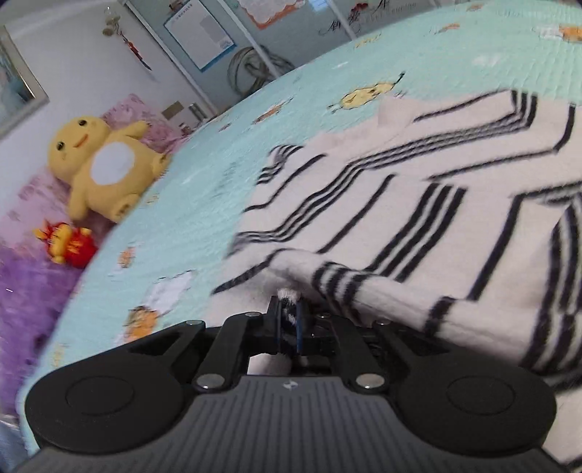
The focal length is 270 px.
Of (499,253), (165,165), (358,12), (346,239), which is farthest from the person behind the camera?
(358,12)

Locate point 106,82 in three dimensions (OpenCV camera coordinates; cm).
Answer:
(-129.2, -107.6, 131.3)

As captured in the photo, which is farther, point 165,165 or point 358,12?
point 358,12

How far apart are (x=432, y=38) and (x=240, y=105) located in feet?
2.835

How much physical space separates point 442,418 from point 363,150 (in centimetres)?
22.8

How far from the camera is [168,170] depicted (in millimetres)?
1013

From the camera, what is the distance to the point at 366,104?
0.337 meters

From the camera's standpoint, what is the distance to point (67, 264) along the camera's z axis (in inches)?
31.69

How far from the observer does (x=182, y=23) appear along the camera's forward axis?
1.575 m

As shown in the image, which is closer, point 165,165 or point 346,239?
point 346,239

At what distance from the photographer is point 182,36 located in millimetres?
1667

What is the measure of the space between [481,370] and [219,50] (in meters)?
2.395

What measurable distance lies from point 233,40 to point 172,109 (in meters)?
0.732

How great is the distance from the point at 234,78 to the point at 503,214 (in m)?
2.325

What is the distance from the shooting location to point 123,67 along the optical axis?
1.431 metres

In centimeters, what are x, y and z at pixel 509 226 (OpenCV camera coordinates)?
(11.1, -0.6, 10.6)

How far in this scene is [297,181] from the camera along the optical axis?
0.220 m

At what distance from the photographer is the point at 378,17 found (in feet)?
4.427

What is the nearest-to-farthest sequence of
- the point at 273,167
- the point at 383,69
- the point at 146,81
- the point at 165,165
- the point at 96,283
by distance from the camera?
the point at 273,167 < the point at 383,69 < the point at 96,283 < the point at 165,165 < the point at 146,81

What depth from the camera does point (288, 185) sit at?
22.3 centimetres

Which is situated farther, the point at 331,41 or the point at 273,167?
the point at 331,41

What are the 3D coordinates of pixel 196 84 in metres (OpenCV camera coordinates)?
(-0.853, -1.355, 2.019)

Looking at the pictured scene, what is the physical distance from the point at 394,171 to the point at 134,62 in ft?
7.463
